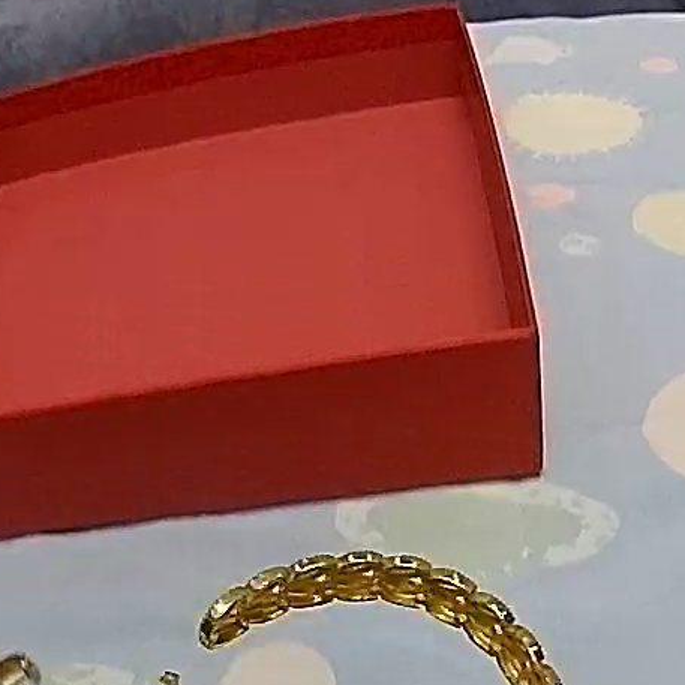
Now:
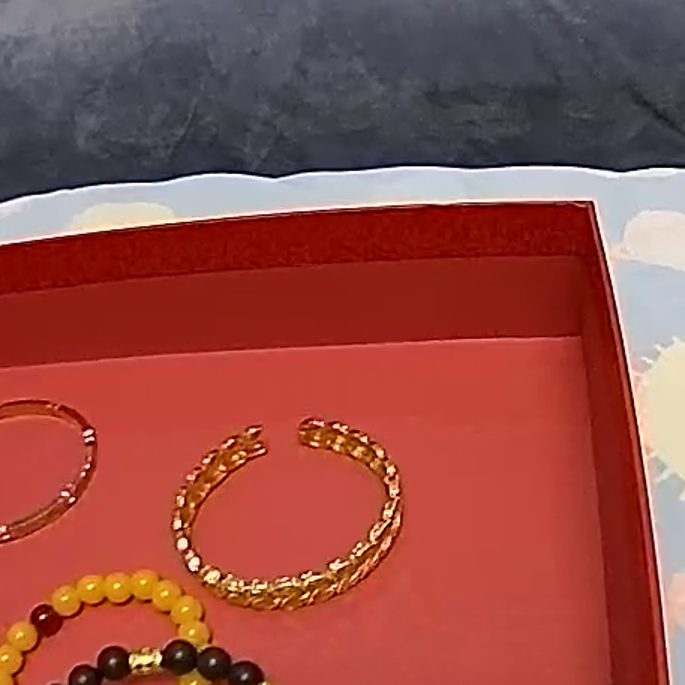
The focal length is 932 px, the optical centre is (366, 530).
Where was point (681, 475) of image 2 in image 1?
[531, 150]
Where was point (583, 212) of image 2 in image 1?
[451, 12]
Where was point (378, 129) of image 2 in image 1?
hidden
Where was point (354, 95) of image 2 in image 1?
hidden
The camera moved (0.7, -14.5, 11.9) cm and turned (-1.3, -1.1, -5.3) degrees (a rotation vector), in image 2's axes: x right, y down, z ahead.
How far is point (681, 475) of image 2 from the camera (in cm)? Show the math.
In image 1: (531, 150)
Lens distortion: too large to triangulate
Depth by eye ≈ 23.6 cm
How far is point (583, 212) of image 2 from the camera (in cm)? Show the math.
In image 1: (451, 12)
Lens distortion: too large to triangulate
Depth by eye ≈ 23.6 cm
